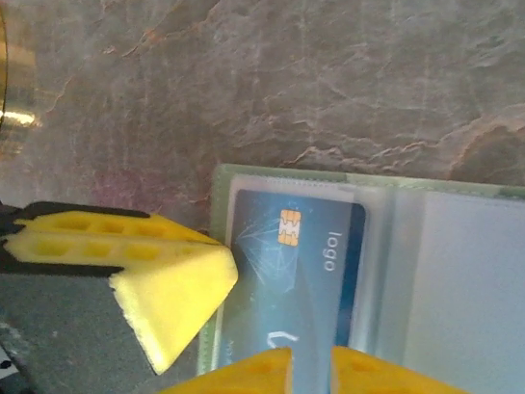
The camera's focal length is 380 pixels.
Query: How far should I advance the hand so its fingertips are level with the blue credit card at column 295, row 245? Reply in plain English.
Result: Close to 3.8 cm.
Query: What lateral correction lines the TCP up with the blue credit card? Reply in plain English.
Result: Probably 0.6 cm to the left.
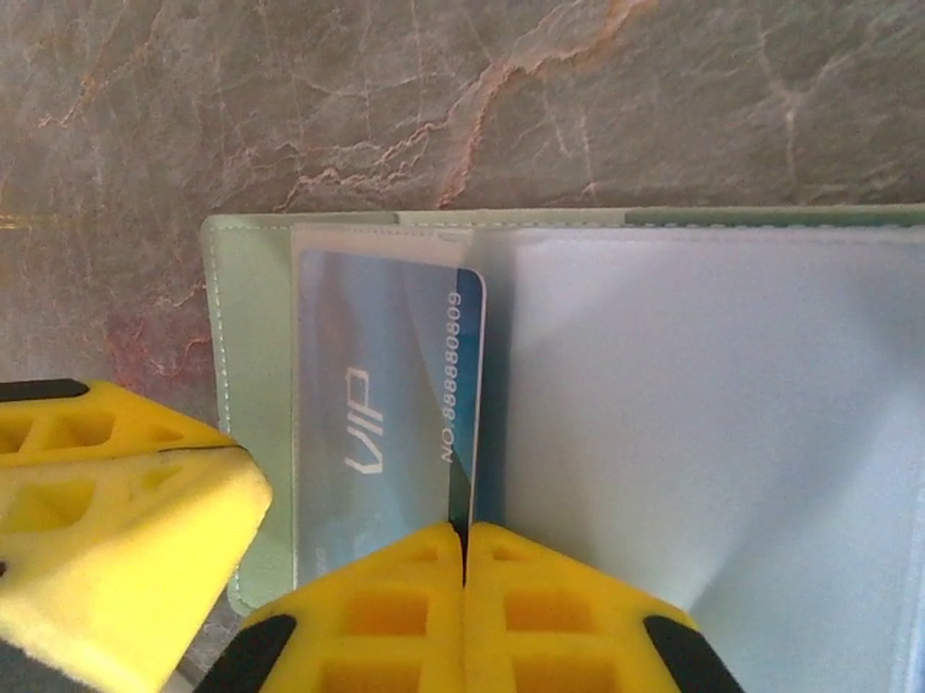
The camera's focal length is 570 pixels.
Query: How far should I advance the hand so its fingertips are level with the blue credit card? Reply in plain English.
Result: Close to 2.9 cm.
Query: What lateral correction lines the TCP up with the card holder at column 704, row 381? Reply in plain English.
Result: Probably 3.2 cm to the right.
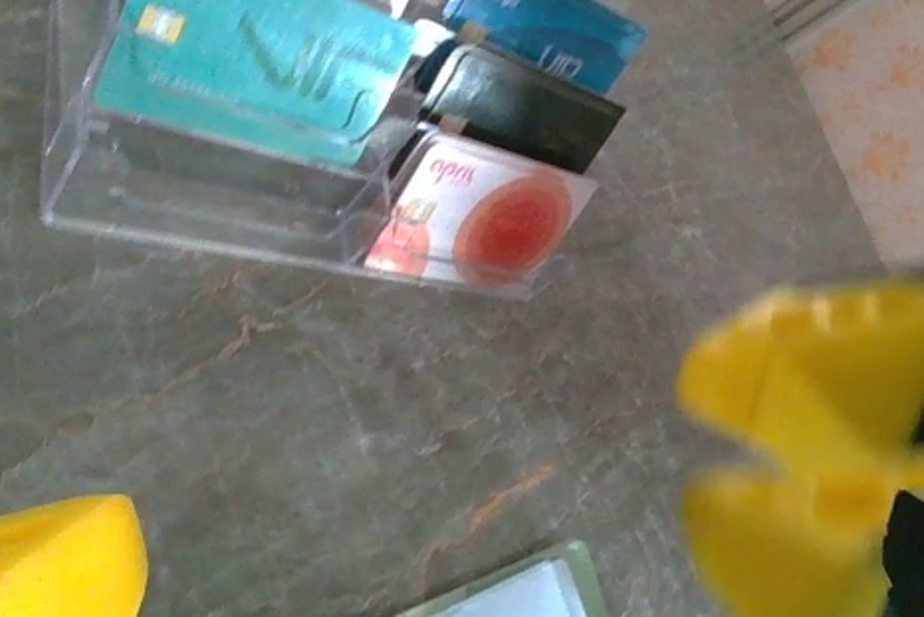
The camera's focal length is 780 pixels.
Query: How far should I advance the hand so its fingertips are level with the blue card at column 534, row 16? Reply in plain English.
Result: Close to 22.3 cm.
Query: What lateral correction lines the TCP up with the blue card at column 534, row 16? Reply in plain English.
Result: Probably 0.8 cm to the right.
